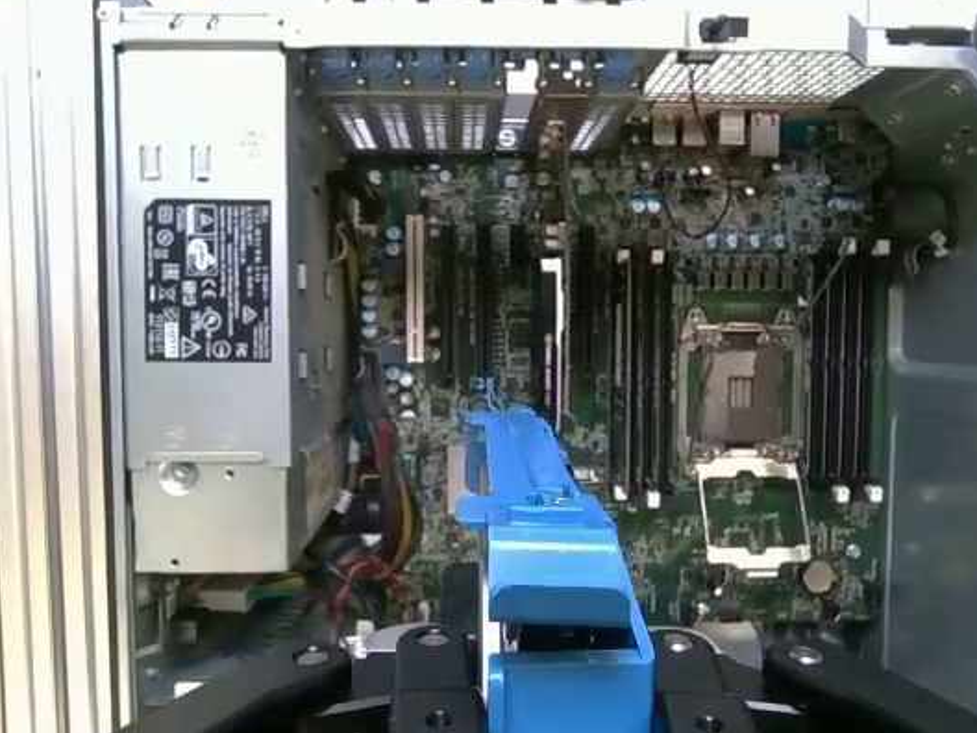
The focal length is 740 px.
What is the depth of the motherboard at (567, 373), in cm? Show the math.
Actual size ≈ 30.7 cm
Endpoints: (383, 373), (881, 373)
Size in pixels = 881 − 383 = 498 px
Distance from the camera = focal length × actual size ÷ size in pixels = 740 × 30.7 ÷ 498 = 45.6 cm
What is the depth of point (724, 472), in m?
0.445
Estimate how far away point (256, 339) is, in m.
0.295
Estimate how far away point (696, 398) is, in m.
0.447
